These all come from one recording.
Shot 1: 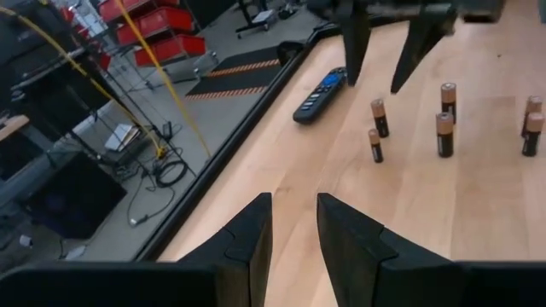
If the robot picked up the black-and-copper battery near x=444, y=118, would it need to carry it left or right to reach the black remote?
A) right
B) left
B
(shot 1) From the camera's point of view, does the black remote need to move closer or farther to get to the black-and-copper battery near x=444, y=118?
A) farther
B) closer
B
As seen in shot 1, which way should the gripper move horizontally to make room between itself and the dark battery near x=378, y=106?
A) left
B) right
A
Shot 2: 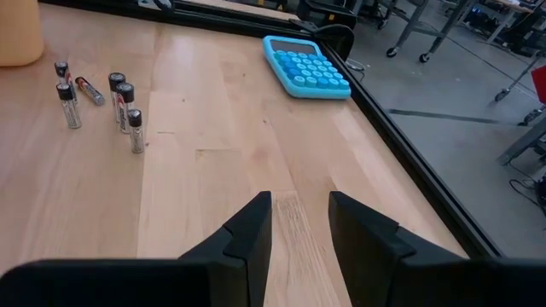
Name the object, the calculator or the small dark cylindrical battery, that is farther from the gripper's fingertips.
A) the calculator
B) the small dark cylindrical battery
A
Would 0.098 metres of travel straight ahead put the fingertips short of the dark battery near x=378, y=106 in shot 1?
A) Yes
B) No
A
